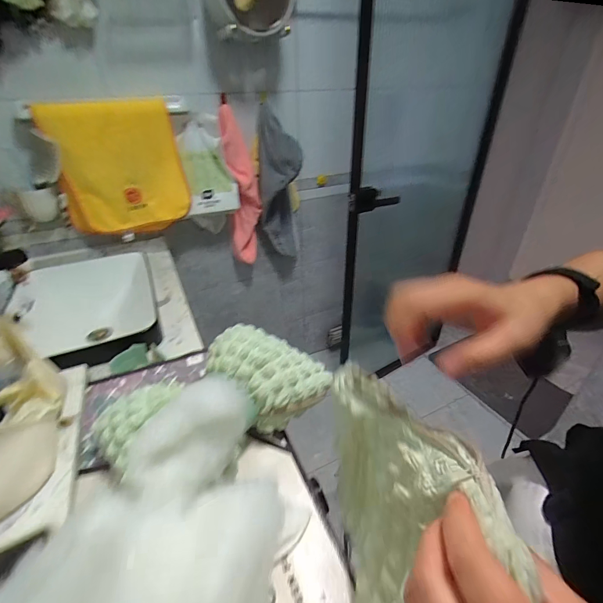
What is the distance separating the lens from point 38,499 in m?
0.372

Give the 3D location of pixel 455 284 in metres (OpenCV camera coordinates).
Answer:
(0.120, -0.013, 0.252)

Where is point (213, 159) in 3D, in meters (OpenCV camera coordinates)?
(-0.280, -0.452, 1.033)

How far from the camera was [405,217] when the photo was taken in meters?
1.580

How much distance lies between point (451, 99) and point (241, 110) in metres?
0.826

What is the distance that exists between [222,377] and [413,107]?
118.3 cm

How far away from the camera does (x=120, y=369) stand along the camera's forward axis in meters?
0.678

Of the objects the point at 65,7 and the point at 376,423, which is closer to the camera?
the point at 376,423

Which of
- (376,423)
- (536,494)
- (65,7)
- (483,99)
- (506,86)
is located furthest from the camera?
(483,99)

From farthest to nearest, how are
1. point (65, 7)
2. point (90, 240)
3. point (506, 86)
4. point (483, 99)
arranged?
point (483, 99) > point (506, 86) > point (90, 240) > point (65, 7)

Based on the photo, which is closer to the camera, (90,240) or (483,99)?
(90,240)

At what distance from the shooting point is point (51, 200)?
0.910 metres

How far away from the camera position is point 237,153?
107.2cm

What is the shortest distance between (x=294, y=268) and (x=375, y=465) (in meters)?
1.197

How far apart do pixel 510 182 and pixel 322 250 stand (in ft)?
3.399

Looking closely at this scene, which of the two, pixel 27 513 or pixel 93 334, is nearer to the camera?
pixel 27 513

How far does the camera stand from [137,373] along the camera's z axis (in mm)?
574

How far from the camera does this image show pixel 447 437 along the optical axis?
0.221 m

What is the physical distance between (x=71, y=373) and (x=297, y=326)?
3.951 ft

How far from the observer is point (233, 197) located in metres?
1.128

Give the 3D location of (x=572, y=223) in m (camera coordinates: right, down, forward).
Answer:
(1.454, -0.416, 1.741)

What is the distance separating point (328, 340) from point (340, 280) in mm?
386

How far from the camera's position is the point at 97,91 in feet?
3.030
